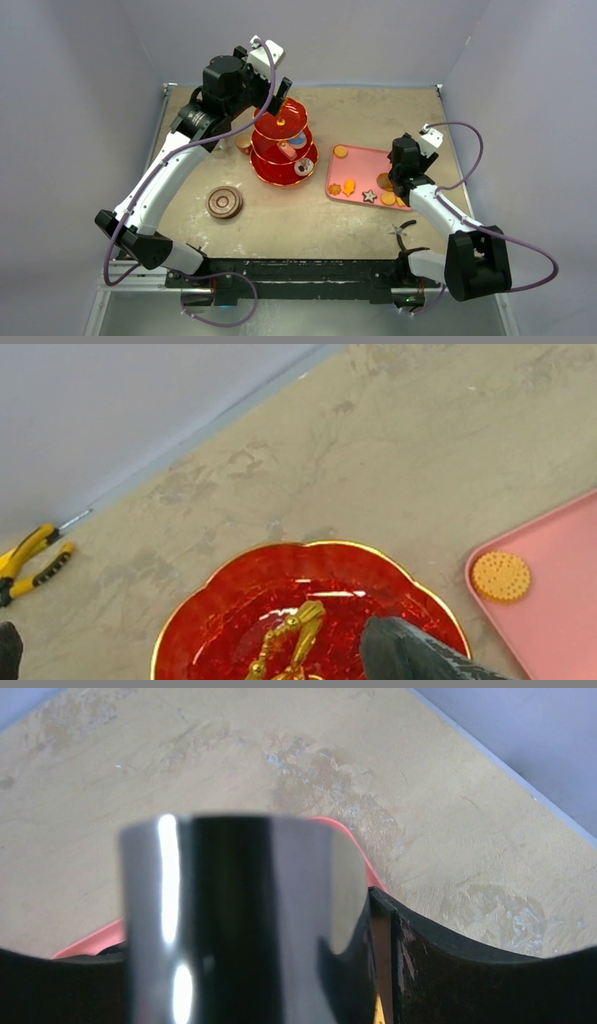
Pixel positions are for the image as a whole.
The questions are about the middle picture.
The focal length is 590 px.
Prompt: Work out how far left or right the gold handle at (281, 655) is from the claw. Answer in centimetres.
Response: Compared with the fingertips, the gold handle at (281, 655) sits off to the side by 3.3 cm to the right.

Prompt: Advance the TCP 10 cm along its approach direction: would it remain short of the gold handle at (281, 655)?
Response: No.

